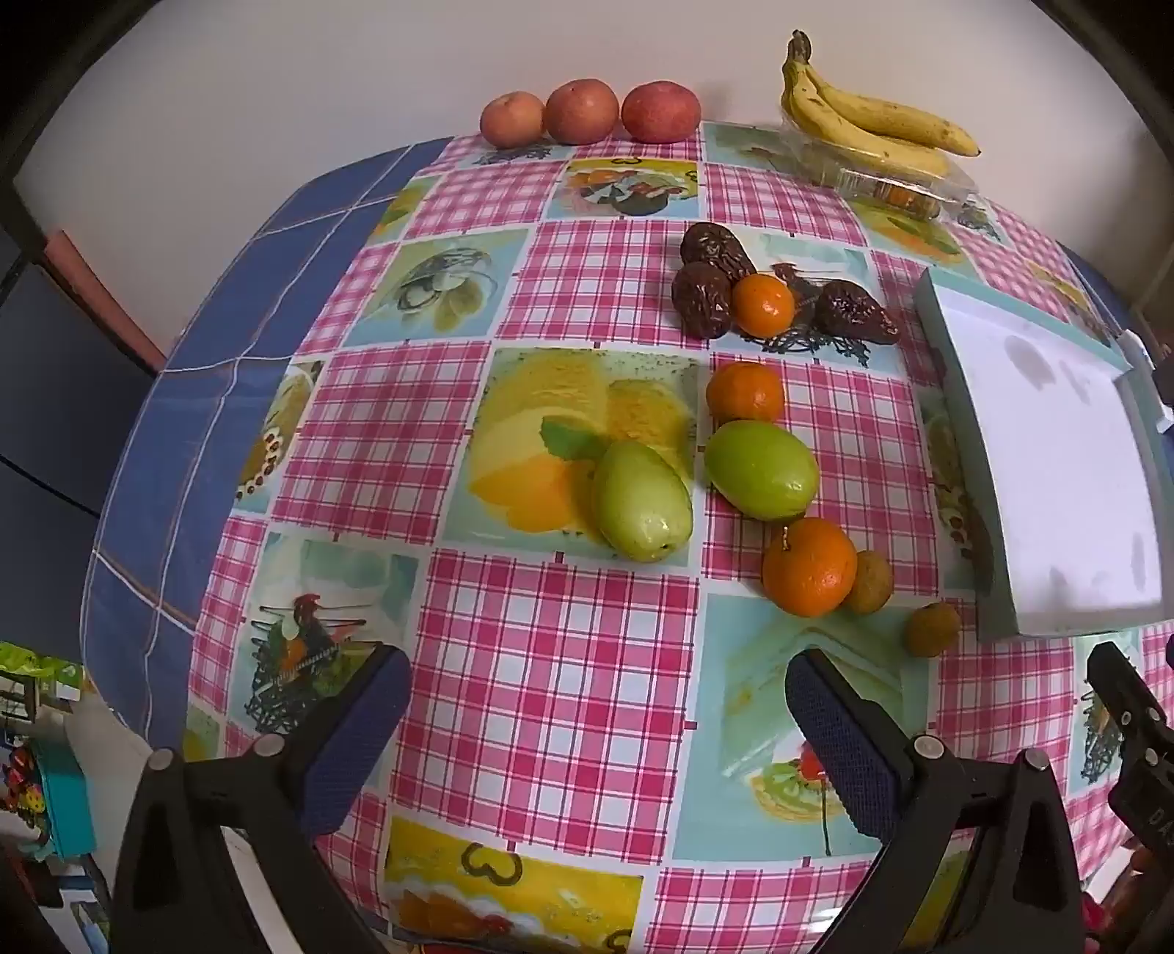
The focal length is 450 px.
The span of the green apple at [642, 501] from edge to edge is 1.8 in.
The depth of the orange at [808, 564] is 6.0 in.
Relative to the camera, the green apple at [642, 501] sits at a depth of 6.5 in.
